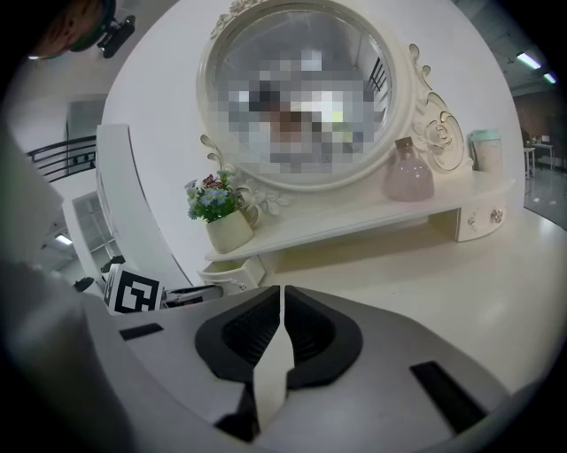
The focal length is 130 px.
Prompt: the depth at the spot at (x=223, y=209)?
Response: 272 mm

Prompt: Which one is closer up, the spot at (x=216, y=225) or the spot at (x=229, y=281)?
Response: The spot at (x=229, y=281)

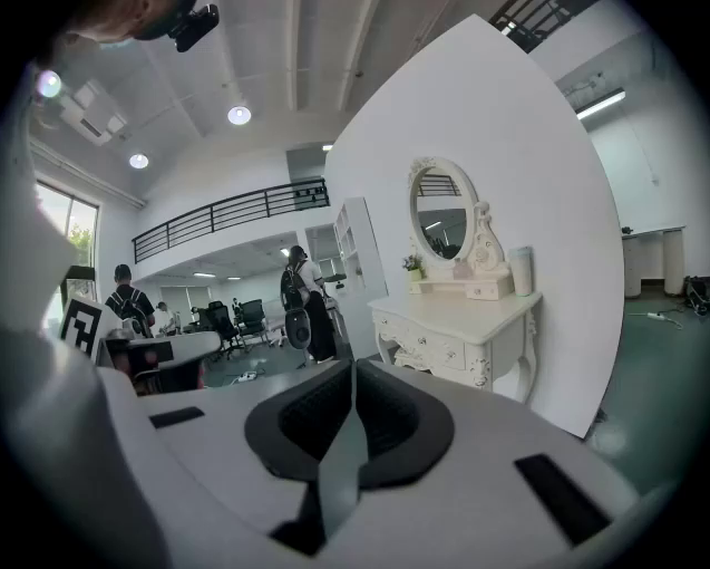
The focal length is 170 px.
Prompt: the depth at the spot at (x=240, y=336)?
Response: 3254 mm

Prompt: Which one is closer up, the spot at (x=239, y=190) or the spot at (x=198, y=290)?
Response: The spot at (x=239, y=190)

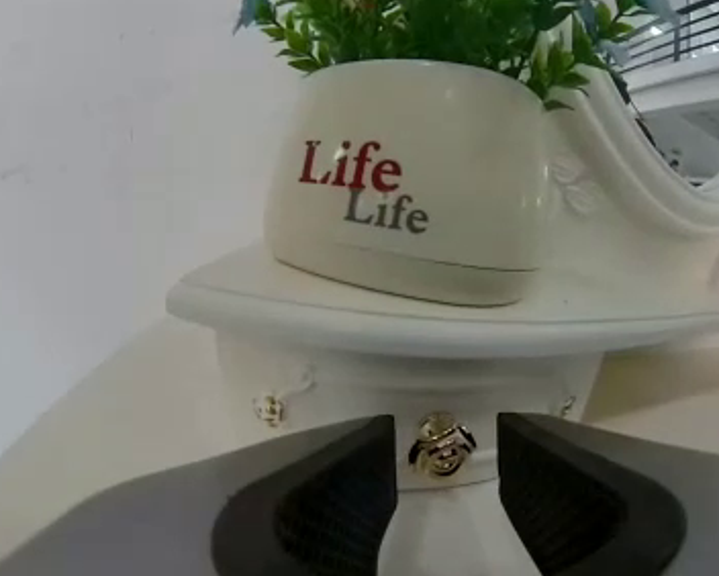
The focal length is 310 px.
Prompt: the depth at the spot at (x=436, y=56)?
Response: 85 mm

